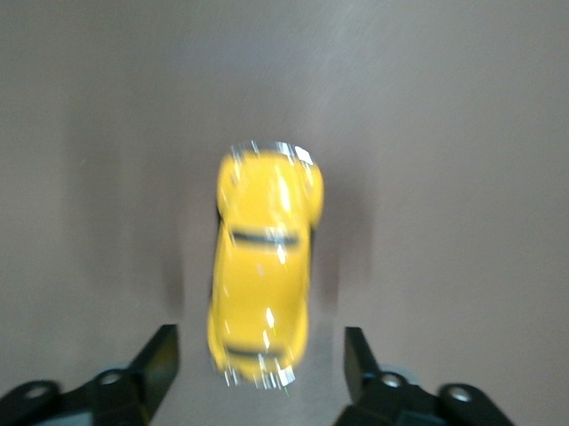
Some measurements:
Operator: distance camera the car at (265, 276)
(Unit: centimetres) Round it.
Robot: 14 cm.
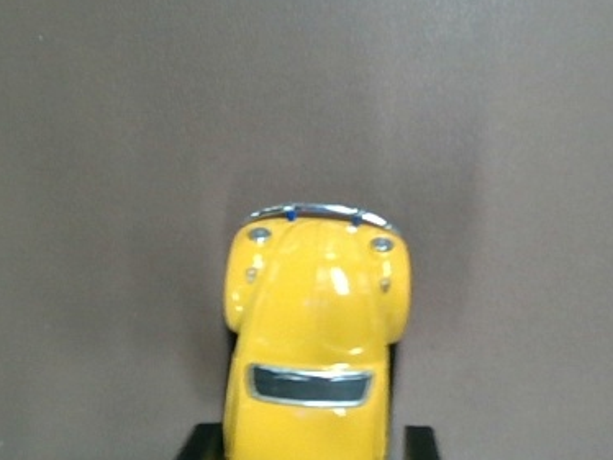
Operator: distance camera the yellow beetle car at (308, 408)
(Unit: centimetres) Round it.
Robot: 14 cm.
